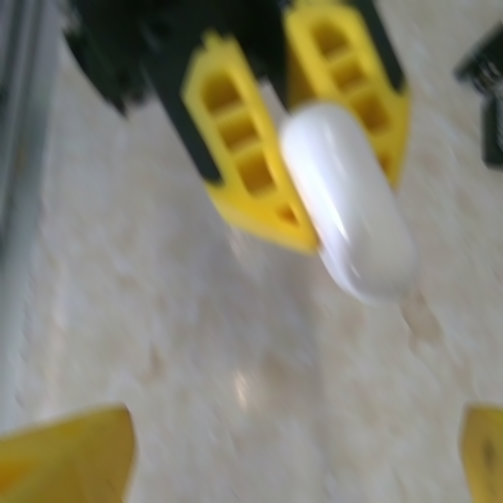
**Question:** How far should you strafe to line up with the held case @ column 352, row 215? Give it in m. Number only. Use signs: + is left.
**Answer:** -0.014

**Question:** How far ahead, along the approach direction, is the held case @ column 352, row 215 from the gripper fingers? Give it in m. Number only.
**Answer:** 0.037

